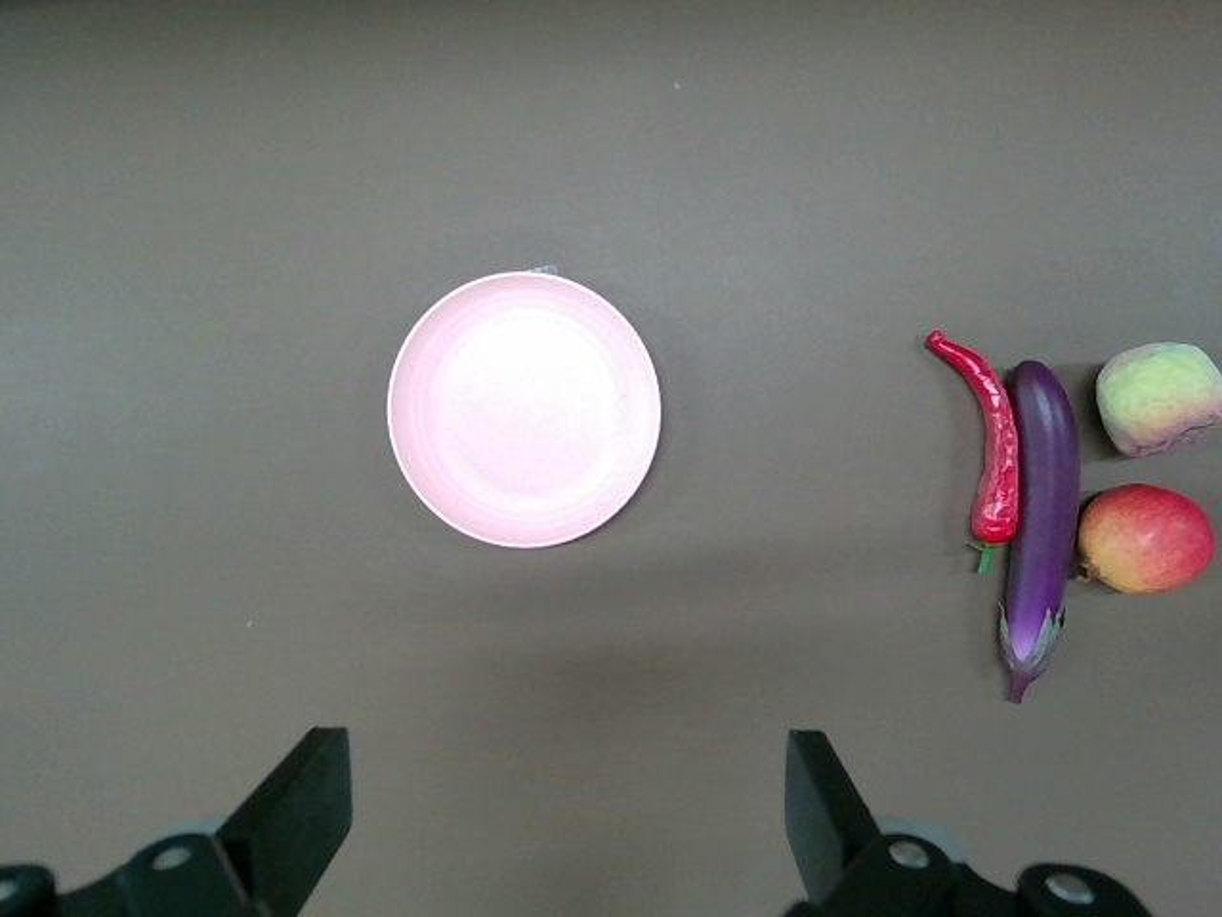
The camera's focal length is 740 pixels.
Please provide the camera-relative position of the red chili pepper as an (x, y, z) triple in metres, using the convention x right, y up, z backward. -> 0.269, -0.034, -0.523
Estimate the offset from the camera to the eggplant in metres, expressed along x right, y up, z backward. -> 0.301, 0.005, -0.509
